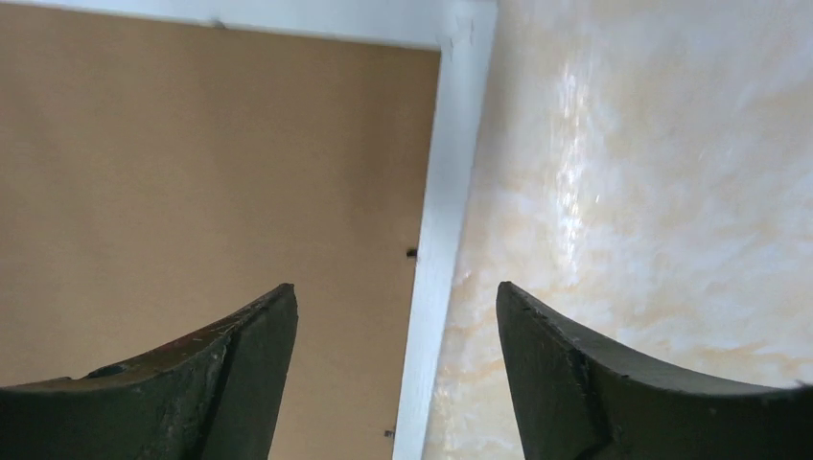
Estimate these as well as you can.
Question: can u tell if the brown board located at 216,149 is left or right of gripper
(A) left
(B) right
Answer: (A) left

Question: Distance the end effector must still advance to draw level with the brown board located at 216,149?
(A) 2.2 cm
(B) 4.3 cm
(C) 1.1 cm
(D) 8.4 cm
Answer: (D) 8.4 cm

